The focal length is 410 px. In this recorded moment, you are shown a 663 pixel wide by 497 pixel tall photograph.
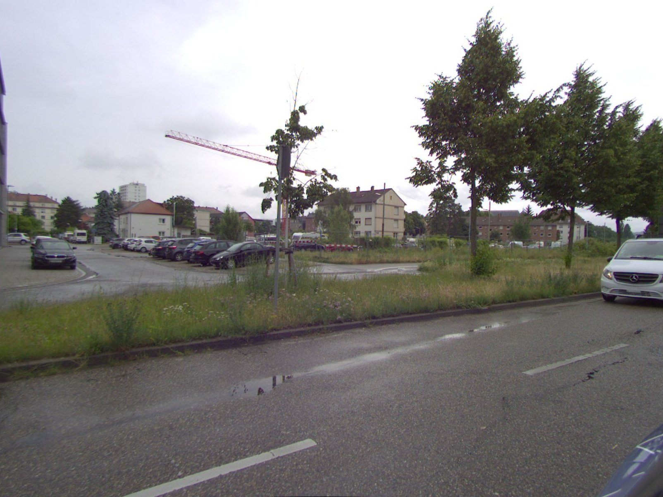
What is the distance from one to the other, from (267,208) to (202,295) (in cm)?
320

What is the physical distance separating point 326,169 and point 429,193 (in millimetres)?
8603

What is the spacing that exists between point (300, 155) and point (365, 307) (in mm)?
4851

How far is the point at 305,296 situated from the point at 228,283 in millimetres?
2499

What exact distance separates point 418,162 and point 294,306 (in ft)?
36.9

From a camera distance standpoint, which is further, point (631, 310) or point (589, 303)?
point (589, 303)

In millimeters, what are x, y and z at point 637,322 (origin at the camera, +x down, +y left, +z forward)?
(1426, -6130, 8446)

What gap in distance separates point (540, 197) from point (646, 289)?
492 inches

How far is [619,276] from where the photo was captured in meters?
11.8

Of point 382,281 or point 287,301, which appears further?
point 382,281

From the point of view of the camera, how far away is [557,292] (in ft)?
39.6

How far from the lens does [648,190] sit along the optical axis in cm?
2945

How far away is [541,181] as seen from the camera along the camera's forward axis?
22.6 metres

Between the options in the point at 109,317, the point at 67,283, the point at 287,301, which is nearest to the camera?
the point at 109,317

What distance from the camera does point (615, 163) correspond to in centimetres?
2137

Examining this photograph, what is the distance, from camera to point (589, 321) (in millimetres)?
8548

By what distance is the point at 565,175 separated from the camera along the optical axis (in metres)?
22.7

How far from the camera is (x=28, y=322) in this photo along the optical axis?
21.3 feet

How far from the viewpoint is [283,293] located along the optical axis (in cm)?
875

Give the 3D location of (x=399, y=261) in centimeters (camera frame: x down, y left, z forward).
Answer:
(84, -456, 2775)

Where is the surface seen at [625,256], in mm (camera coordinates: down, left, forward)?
(241, -8560, 12247)

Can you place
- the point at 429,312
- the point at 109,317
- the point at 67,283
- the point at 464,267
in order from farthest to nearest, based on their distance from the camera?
the point at 464,267 → the point at 67,283 → the point at 429,312 → the point at 109,317

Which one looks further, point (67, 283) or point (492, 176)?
point (492, 176)
